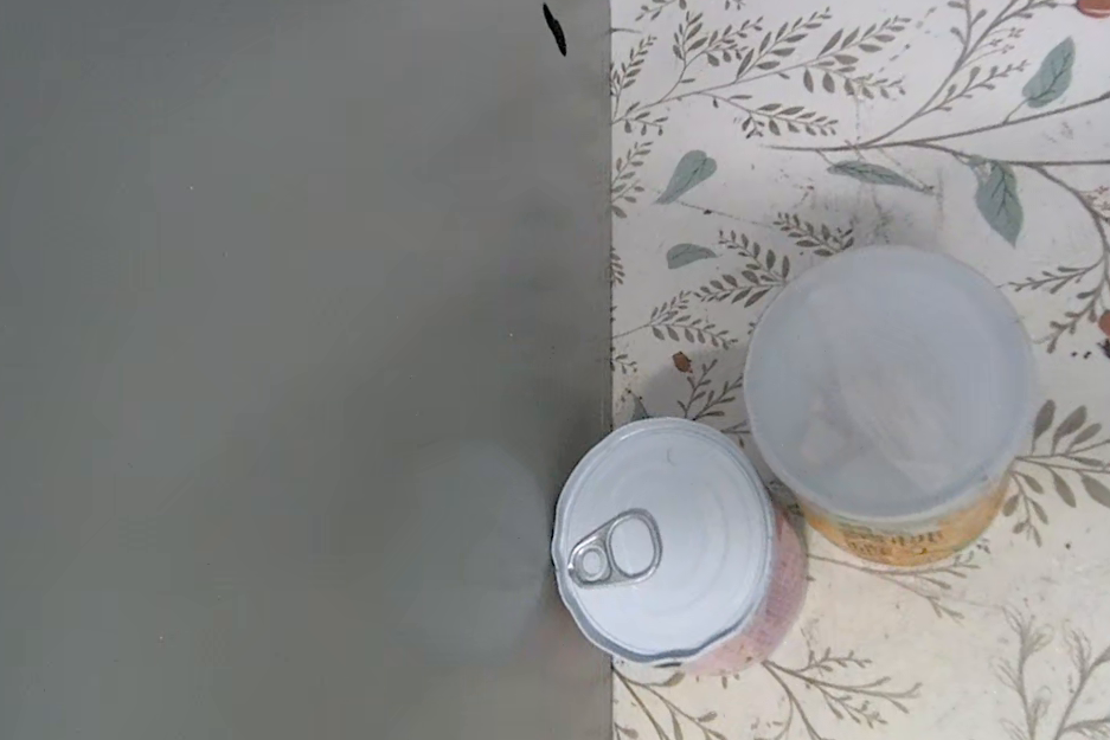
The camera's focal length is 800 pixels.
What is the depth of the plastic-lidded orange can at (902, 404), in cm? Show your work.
Actual size ≈ 7.6 cm
Opposite edges: (754, 329), (1015, 461)
Apparent size = √((1015 - 754)² + (461 - 329)²) = 292 px
Depth = focal length · actual size / apparent size = 800 · 7.6 / 292 = 20.8 cm
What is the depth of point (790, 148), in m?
0.35
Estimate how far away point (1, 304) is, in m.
0.12
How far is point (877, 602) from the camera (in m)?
0.28
